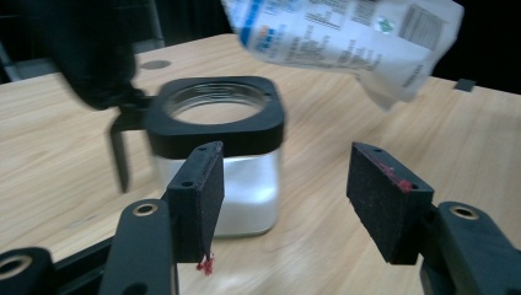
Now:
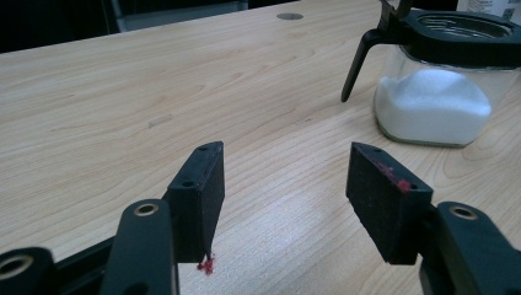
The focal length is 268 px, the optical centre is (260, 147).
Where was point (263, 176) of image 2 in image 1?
out of view
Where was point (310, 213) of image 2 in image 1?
out of view
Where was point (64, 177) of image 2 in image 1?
out of view
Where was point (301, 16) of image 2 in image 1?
[169, 64]
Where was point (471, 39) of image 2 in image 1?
[197, 129]
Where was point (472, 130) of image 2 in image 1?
[262, 217]
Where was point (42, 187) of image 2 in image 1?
out of view
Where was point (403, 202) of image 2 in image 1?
on the gripper
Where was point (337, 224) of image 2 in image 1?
out of view
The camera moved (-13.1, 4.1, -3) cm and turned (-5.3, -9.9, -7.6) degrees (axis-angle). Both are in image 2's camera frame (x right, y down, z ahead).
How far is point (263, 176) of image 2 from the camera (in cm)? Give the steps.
Match in image 1: out of view, so can't triangulate
Depth by eye: about 18.6 cm
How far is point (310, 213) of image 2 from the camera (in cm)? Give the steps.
Match in image 1: out of view, so can't triangulate
Depth by eye: about 16.2 cm
